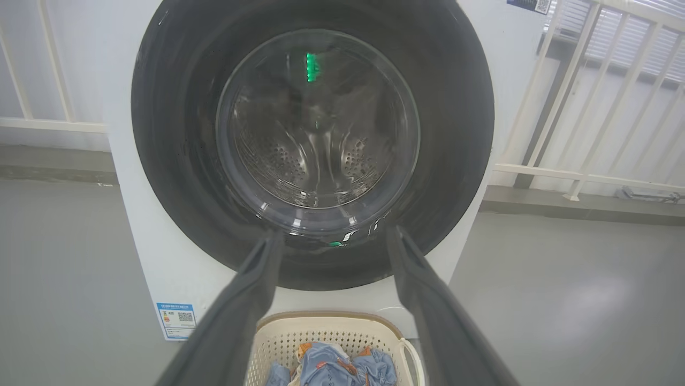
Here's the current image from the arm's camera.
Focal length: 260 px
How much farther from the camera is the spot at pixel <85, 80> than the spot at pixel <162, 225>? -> about 25.0 inches
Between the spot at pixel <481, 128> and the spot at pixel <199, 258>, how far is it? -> about 19.5 inches
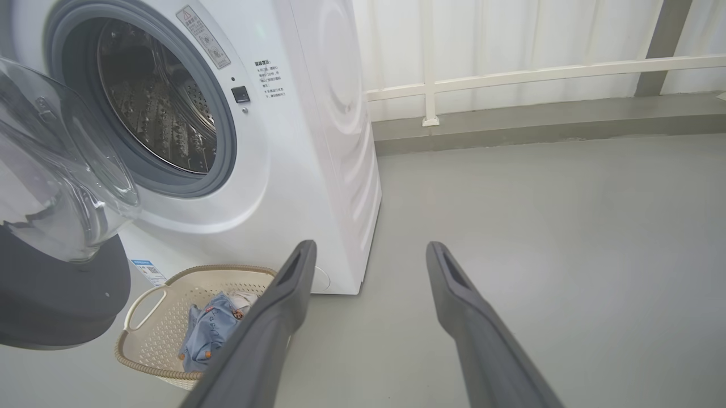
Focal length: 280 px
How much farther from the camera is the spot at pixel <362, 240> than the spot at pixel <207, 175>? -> about 6.8 inches
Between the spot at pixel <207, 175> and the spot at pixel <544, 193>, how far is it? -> about 35.8 inches
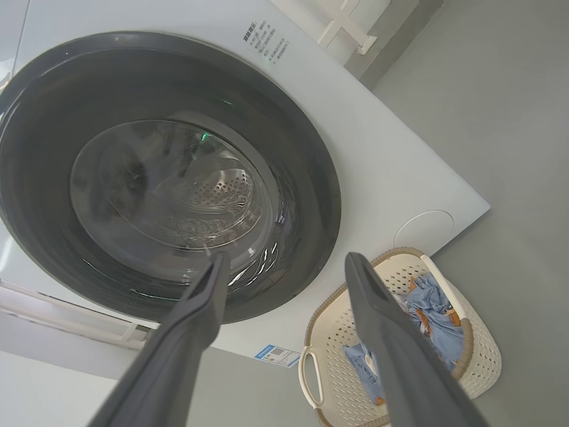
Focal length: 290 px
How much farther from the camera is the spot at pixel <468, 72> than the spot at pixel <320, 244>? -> about 12.5 inches
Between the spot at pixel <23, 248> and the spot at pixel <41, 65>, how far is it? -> about 11.3 inches
